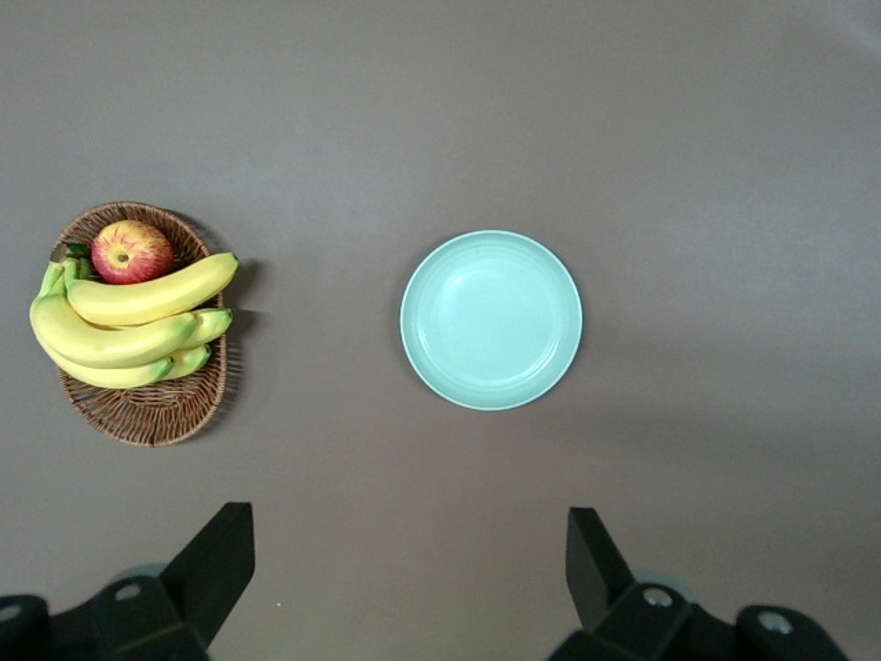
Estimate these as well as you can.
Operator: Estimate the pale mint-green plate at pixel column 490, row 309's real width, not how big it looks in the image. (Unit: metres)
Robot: about 0.199 metres
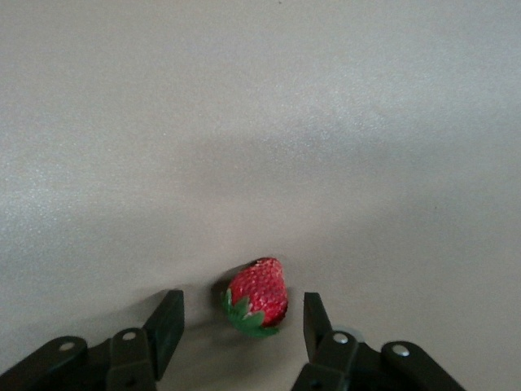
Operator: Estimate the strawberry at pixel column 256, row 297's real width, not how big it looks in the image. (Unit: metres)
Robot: about 0.030 metres
